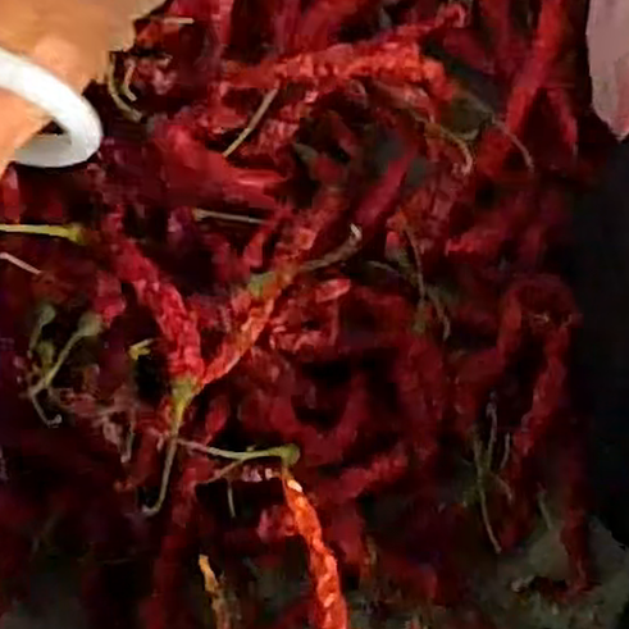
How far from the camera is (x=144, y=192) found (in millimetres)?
401

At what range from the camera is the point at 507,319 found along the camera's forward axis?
0.398 m

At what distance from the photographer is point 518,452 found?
0.409 m

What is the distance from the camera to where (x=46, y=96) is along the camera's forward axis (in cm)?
32.9

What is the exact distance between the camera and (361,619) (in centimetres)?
43.3

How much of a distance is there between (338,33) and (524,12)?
0.087 m

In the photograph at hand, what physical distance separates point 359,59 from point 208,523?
20.4 cm

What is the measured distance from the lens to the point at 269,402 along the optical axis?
0.389m

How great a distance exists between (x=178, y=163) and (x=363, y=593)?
0.693ft

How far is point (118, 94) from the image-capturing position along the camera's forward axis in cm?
38.6

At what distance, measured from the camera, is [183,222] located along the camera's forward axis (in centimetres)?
39.4

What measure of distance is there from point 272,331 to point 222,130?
87 millimetres

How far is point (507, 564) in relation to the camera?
444 mm

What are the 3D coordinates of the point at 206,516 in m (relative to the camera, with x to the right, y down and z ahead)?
(-0.047, 0.090, 0.410)

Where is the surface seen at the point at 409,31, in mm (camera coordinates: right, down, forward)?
(40, -114, 398)

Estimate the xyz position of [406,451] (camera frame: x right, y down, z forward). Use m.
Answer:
(0.040, 0.060, 0.398)

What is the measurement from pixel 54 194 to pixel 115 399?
0.088 meters
